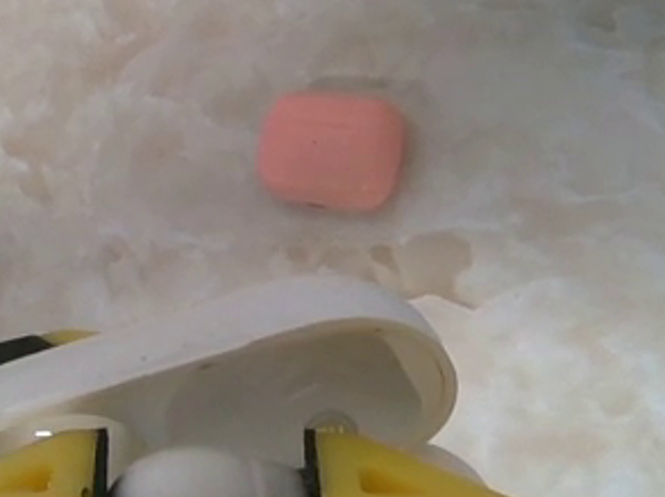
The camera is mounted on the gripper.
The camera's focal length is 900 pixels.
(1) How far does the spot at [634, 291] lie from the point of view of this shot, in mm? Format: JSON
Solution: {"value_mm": 311}
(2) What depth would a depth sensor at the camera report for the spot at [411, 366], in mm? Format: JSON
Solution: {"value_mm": 114}
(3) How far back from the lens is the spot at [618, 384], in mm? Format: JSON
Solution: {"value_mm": 309}
